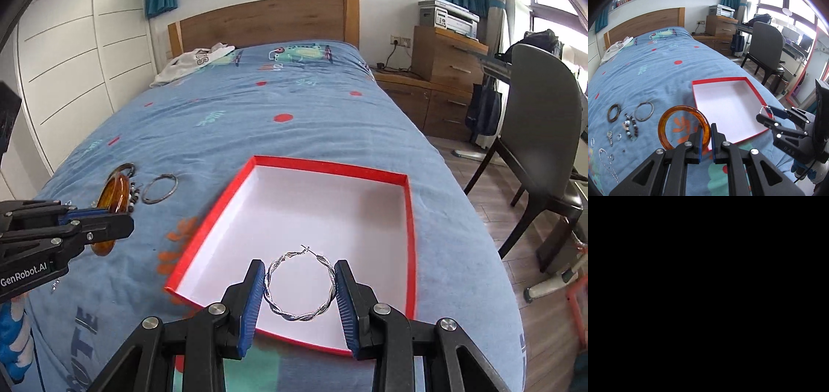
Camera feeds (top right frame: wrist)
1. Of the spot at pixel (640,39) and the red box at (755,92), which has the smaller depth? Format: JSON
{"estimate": "red box at (755,92)"}
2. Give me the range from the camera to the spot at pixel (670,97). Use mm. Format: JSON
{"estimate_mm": 281}
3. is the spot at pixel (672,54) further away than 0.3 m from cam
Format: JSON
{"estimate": true}
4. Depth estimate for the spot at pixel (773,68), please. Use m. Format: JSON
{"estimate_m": 0.727}
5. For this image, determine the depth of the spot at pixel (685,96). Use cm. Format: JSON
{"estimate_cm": 28.6}
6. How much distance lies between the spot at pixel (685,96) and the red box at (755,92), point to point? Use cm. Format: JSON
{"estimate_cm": 23.5}
